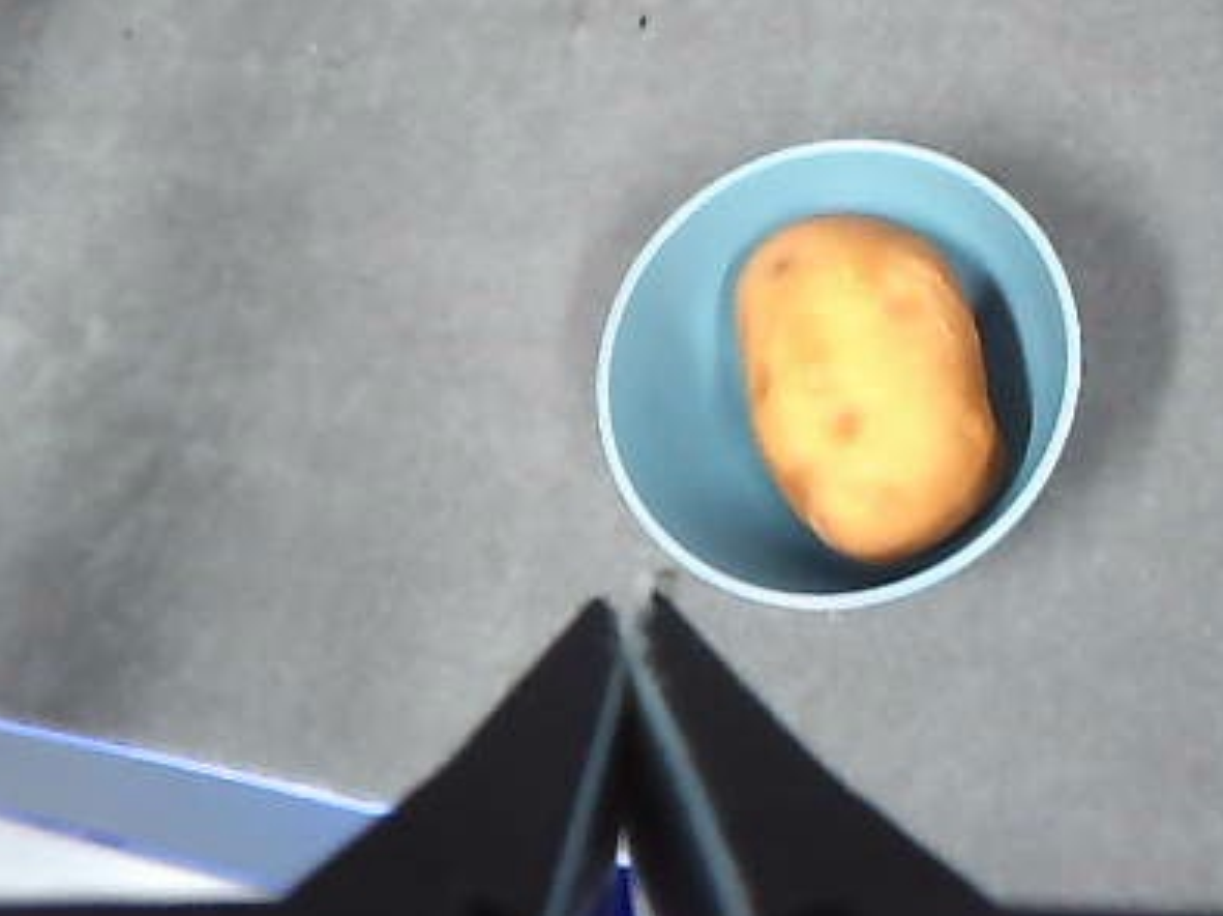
The real width of the smooth orange-brown potato is roughly 6 cm.
Measured from the camera, the smooth orange-brown potato is 34 cm away.
From one end to the other, the smooth orange-brown potato is roughly 9 cm.
